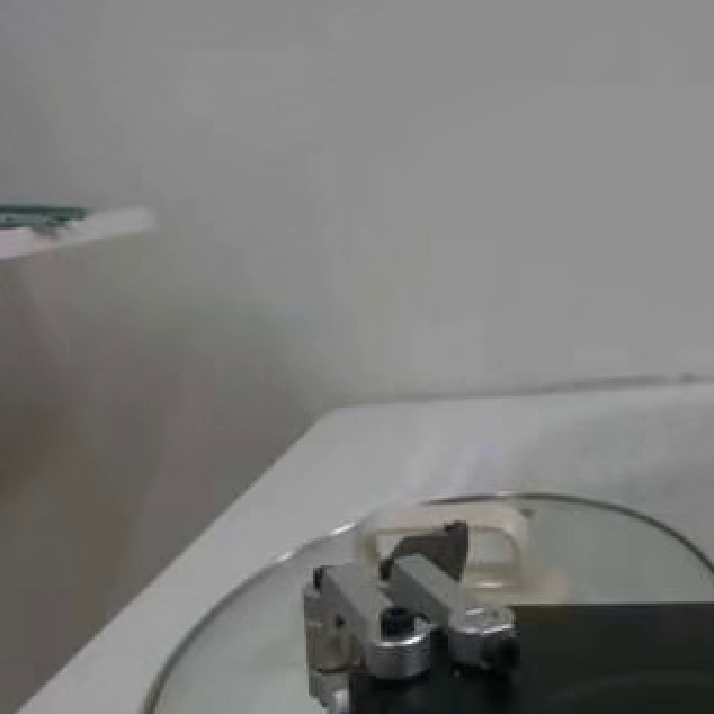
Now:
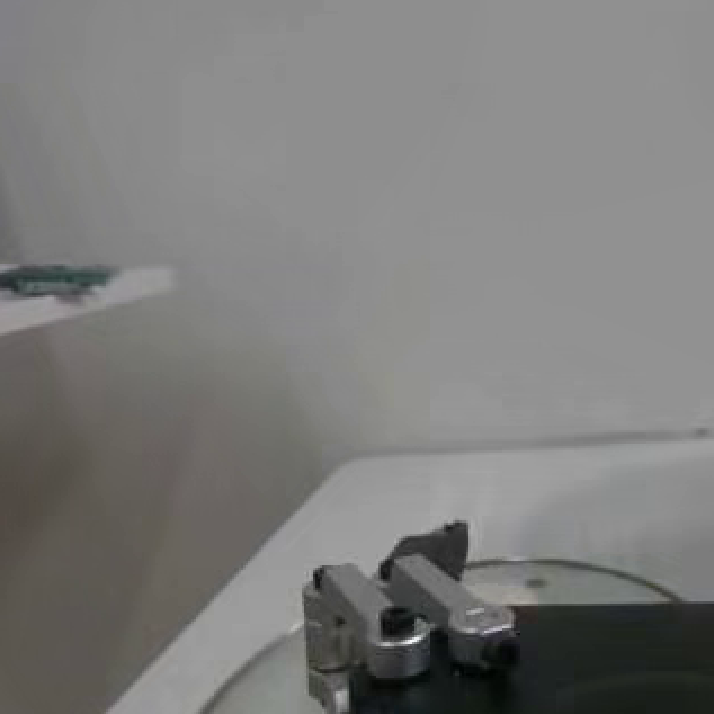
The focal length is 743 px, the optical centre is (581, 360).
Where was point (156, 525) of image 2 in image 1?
[142, 475]
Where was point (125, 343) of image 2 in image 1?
[105, 289]
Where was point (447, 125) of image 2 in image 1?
[431, 62]
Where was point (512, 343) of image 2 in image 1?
[499, 287]
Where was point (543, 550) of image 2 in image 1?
[532, 485]
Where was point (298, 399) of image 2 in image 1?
[283, 346]
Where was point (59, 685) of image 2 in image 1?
[48, 637]
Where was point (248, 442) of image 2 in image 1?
[234, 390]
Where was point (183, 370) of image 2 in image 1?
[166, 317]
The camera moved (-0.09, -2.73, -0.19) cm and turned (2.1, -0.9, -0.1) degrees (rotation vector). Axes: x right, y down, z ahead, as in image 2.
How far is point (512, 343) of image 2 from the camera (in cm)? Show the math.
In image 1: (499, 287)
Lens distortion: small
With the camera's turn undone = (499, 287) rotated by (-2.1, 0.9, 0.1) degrees = (511, 314)
Disparity in y = 314 − 343 = -29 px
Pixels from centre = 314 − 360 = -46 px
Depth = (focal length × move down − pixels from centre × move ahead) ÷ disparity = (743 × (-2.73) − (-46) × (-0.19)) ÷ (-29) = (-2028.39 − 8.74) ÷ (-29) = -2037.13 ÷ (-29) = 70.2 cm
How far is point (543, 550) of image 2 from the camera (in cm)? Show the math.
In image 1: (532, 485)
Lens distortion: small
With the camera's turn undone = (532, 485) rotated by (-2.1, 0.9, 0.1) degrees = (543, 513)
Disparity in y = 513 − 550 = -37 px
Pixels from centre = 513 − 360 = 153 px
Depth = (focal length × move down − pixels from centre × move ahead) ÷ disparity = (743 × (-2.73) − 153 × (-0.19)) ÷ (-37) = (-2028.39 − (-29.07)) ÷ (-37) = -1999.32 ÷ (-37) = 54.0 cm
